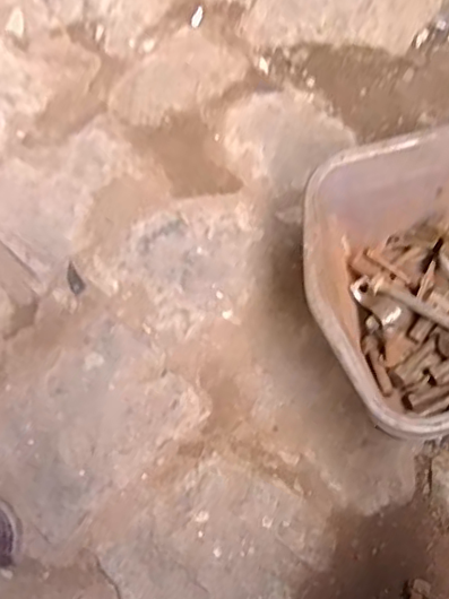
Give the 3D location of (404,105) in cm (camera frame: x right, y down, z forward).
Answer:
(20.2, -20.9, 75.1)

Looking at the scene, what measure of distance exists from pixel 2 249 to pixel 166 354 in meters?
0.224

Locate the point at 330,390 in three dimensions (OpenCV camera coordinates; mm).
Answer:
(101, 86, 609)

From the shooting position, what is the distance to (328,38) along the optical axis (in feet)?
2.643

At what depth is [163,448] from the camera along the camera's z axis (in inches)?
24.02

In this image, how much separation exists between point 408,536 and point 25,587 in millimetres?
340

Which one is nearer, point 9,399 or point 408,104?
point 9,399

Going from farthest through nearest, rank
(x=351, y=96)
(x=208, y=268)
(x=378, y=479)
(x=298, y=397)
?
(x=351, y=96)
(x=208, y=268)
(x=298, y=397)
(x=378, y=479)

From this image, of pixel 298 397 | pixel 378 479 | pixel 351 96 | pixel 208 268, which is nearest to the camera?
pixel 378 479

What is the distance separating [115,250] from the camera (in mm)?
739

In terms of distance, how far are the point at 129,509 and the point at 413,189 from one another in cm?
38.8

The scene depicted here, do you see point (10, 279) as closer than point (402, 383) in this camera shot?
No

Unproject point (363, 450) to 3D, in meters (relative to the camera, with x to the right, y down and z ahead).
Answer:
(0.126, 0.137, 0.571)

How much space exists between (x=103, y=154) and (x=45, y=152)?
0.230 feet

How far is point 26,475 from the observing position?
2.071 ft

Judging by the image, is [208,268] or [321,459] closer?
[321,459]

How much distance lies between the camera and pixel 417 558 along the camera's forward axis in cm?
51.5

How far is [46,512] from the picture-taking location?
23.85 inches

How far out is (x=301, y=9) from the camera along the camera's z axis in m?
0.810

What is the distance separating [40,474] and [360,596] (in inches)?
12.41

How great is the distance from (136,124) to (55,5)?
0.699ft

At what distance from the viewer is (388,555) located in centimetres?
52.3

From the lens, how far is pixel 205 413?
0.624 meters
